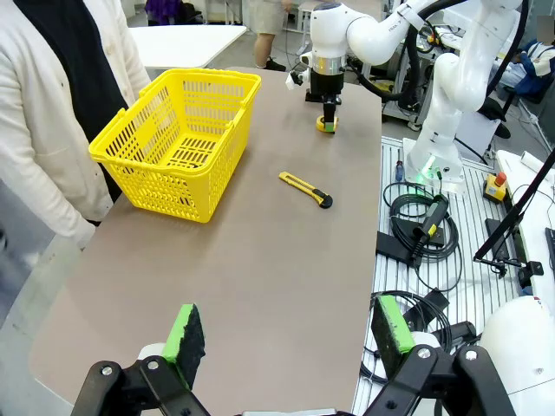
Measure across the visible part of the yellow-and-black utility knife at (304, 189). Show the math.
Actual size ~ 14.5 cm
Edges: (279, 175), (332, 205)
Apparent size = sqrt((332 - 279)**2 + (205 - 175)**2) = 61 px
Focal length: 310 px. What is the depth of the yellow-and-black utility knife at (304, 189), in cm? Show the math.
Distance from the camera = focal length * actual size / apparent size = 310 * 14.5 / 61 = 73.7 cm
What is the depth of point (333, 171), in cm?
76.9
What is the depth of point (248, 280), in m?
0.575
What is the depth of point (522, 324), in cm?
28.3
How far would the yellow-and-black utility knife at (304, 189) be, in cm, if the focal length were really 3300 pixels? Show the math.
Distance from the camera = focal length * actual size / apparent size = 3300 * 14.5 / 61 = 784.4 cm
